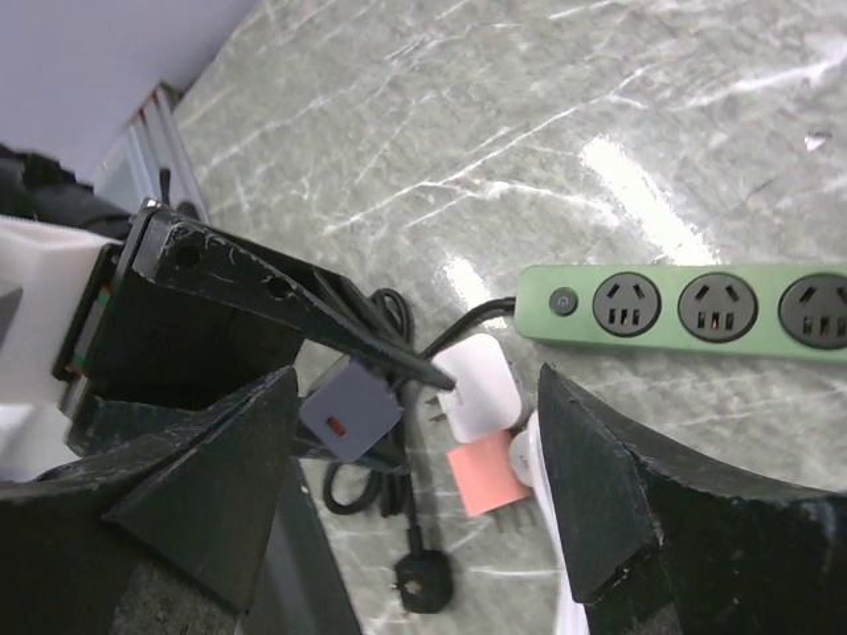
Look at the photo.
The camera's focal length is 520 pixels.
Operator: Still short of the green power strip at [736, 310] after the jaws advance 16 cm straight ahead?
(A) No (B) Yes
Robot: (A) No
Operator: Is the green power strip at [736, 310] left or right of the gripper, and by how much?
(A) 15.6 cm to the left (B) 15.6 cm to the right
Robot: (B) 15.6 cm to the right
